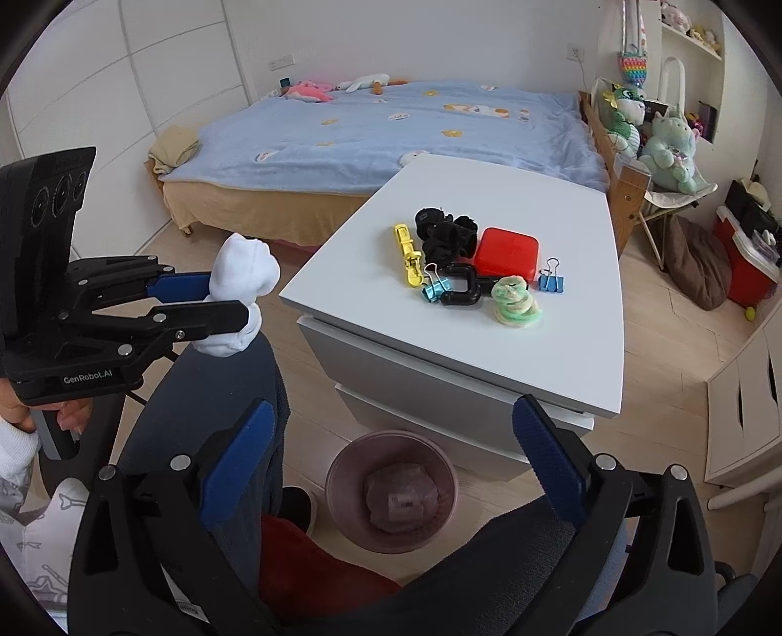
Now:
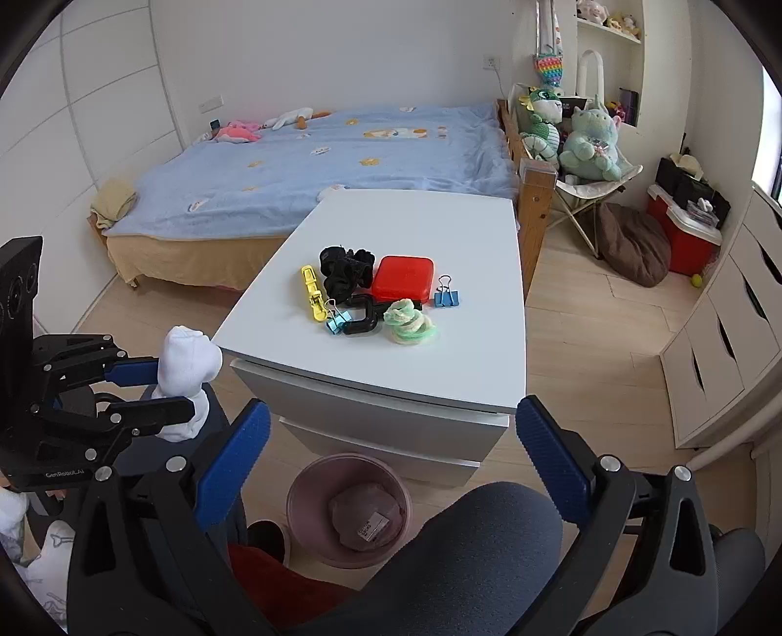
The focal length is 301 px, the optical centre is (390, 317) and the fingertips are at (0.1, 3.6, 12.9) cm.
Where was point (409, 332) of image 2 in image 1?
[516, 313]
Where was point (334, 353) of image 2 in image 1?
[427, 323]
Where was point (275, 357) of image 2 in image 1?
[354, 318]
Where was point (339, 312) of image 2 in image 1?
[437, 279]
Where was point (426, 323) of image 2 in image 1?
[534, 306]
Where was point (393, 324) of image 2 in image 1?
[502, 301]
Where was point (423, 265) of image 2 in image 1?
[529, 243]
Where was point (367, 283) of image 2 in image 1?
[469, 253]
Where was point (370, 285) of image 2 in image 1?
[472, 256]
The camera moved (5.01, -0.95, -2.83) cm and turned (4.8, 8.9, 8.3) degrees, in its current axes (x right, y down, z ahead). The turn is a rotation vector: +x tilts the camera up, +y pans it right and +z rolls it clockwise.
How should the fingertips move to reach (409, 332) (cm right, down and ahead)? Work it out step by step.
In image 1: (516, 313)
Lens distortion: too large to triangulate
Estimated depth ≈ 27.7 cm
Right of the camera = (x - centre x) * depth / focal length = (409 - 390) * 27.7 / 301 = 1.7 cm
Down from the camera = (y - centre y) * depth / focal length = (332 - 317) * 27.7 / 301 = 1.4 cm
Offset = (right, down, depth) - fingertips = (1.7, 1.4, 27.7) - (0.1, 3.6, 12.9) = (1.6, -2.2, 14.8) cm
Between the fingers? no
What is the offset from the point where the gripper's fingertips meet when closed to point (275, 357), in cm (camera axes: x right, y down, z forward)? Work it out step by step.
In image 1: (354, 318)
Lens distortion: too large to triangulate
Estimated depth ≈ 29.2 cm
Right of the camera ≈ -11.8 cm
Down from the camera ≈ 4.1 cm
Offset = (right, down, depth) - fingertips = (-11.8, 4.1, 29.2) - (0.1, 3.6, 12.9) = (-11.9, 0.5, 16.3) cm
Between the fingers? no
